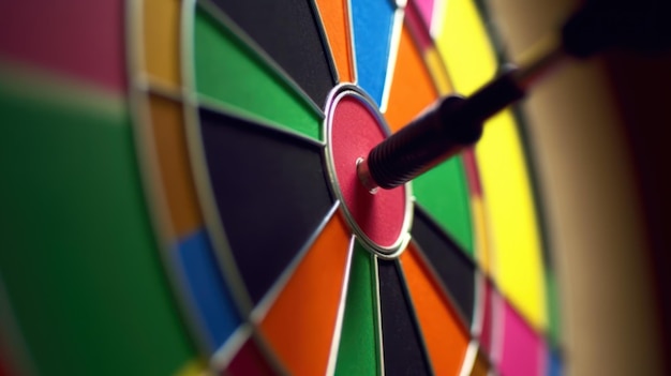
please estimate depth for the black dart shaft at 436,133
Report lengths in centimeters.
The black dart shaft at 436,133 appears at a camera distance of 18.1cm.
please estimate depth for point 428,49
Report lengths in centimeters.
Point 428,49 appears at a camera distance of 23.9cm.
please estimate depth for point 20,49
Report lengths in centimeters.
Point 20,49 appears at a camera distance of 14.6cm.
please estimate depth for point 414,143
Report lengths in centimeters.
Point 414,143 appears at a camera distance of 18.7cm.
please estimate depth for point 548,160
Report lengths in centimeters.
Point 548,160 appears at a camera distance of 27.1cm.
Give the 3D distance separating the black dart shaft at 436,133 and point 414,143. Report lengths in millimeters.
Between the black dart shaft at 436,133 and point 414,143, the distance is 7mm.
